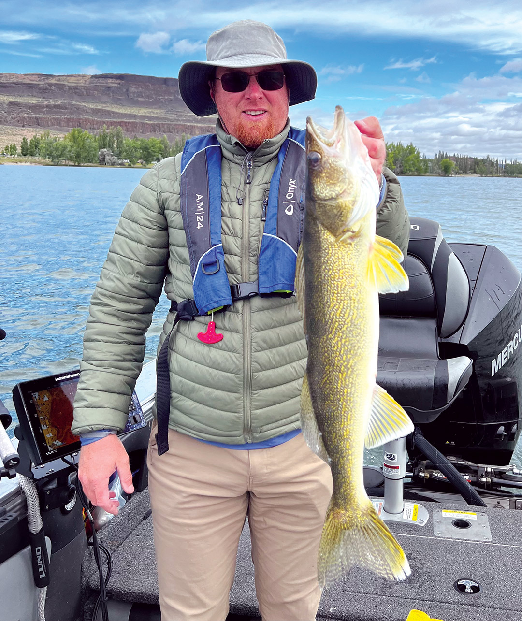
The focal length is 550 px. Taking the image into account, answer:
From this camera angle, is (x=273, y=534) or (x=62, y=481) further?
(x=62, y=481)

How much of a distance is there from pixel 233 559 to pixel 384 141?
1.61 m

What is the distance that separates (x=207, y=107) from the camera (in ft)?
7.79

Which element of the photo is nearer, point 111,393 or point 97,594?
point 111,393

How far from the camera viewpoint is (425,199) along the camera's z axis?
113 ft

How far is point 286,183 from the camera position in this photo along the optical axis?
6.40ft

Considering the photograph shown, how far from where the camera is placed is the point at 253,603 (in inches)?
99.7

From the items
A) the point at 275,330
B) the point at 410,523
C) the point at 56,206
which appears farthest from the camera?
the point at 56,206

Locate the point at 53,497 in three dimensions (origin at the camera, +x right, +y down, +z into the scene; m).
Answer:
(-0.90, 0.81, 2.40)

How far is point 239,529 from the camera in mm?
2088

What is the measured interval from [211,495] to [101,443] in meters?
0.43

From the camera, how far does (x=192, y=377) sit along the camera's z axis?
1925mm

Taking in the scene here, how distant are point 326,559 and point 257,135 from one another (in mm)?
1433

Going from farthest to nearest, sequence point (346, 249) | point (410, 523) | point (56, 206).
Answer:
point (56, 206), point (410, 523), point (346, 249)

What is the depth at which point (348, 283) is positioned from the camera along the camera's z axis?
5.12 feet

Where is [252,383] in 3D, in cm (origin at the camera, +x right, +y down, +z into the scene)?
(-3, 25, 188)

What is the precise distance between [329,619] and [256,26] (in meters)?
2.50

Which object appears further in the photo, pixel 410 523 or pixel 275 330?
pixel 410 523

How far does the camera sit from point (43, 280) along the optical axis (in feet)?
41.6

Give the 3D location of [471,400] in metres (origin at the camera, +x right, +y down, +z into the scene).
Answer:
(1.46, 0.63, 3.82)

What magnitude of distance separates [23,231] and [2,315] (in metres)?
9.03

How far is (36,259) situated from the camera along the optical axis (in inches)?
569

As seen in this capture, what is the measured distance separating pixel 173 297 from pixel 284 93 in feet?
2.83
